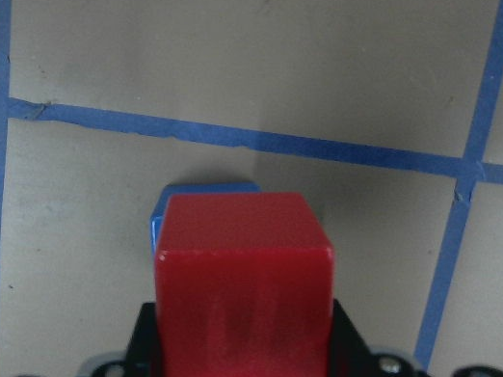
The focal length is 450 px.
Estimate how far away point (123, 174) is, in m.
0.227
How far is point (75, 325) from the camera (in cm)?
24.4
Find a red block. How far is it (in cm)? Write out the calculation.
Location: (245, 259)
Endpoints: (156, 293), (331, 293)
Apparent size = 331 - 156 = 175 px
True size ≈ 4.9 cm
Distance from the camera = focal length × true size / apparent size = 450 × 4.9 / 175 = 12.6 cm
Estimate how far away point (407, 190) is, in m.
0.228
